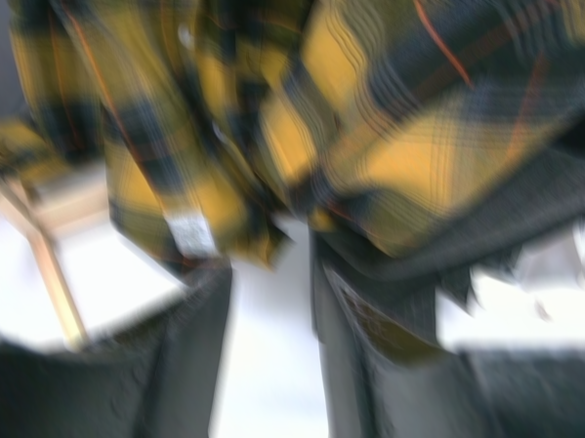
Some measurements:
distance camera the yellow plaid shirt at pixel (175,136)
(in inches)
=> 11.6 inches
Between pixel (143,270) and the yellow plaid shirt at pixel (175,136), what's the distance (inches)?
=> 6.4 inches
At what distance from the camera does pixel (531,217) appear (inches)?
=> 7.5 inches
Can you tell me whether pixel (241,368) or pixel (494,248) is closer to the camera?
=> Pixel (494,248)
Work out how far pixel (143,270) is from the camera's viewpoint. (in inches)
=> 15.3 inches
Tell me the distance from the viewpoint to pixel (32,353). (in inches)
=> 1.6 inches
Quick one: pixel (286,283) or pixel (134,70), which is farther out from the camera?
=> Pixel (286,283)
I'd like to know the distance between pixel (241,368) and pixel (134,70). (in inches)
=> 10.9 inches
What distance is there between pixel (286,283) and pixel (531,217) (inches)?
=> 10.6 inches
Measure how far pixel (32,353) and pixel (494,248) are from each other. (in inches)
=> 10.5 inches
